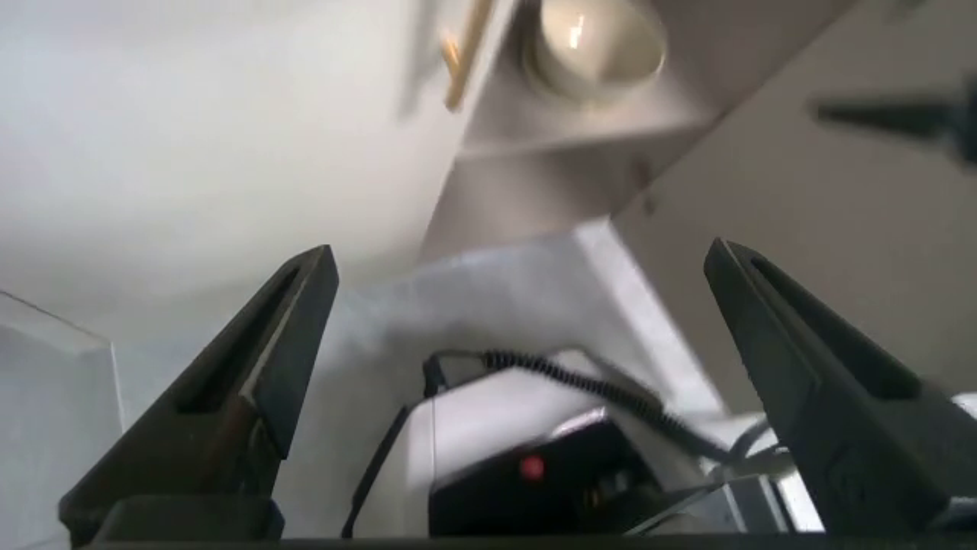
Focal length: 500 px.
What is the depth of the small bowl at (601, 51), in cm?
55.3
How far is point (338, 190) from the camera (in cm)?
43.9
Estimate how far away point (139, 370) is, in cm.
69.8
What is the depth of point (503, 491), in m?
0.576
